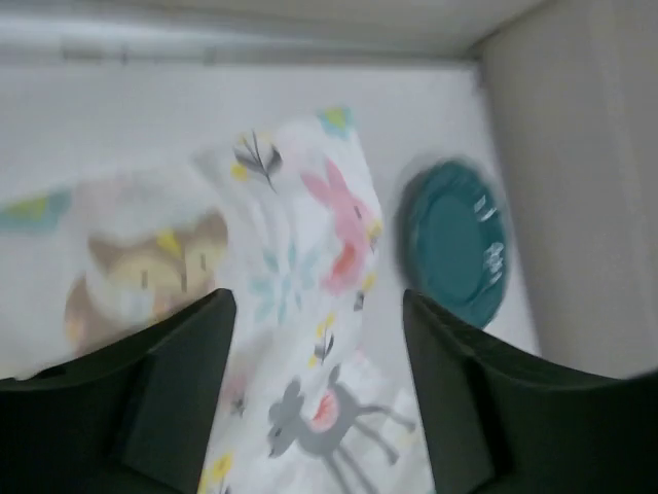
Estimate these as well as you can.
The cloth at (268, 216), left of the hand or right of it?
(A) right (B) left
Answer: (B)
How far away from the fingertips is the teal plate at (455, 249)?
(A) 182mm (B) 1240mm (C) 654mm (D) 345mm
Answer: (D)
fingertips to the cloth at (268, 216), forward component along the tool axis only?
(A) 94mm (B) 133mm (C) 186mm (D) 262mm
Answer: (B)
